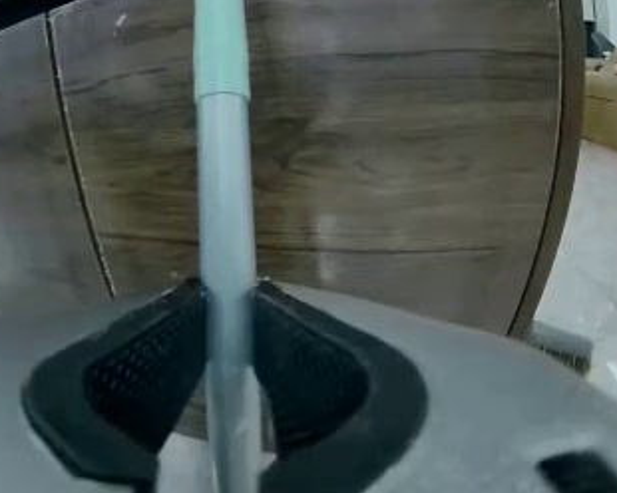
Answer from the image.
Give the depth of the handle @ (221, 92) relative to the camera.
~3.8 in
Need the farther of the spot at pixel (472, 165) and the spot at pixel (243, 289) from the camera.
The spot at pixel (472, 165)
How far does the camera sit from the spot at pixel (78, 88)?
~6.6 in
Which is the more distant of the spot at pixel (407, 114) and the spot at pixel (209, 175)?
The spot at pixel (407, 114)
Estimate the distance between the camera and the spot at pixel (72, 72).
~6.3 in
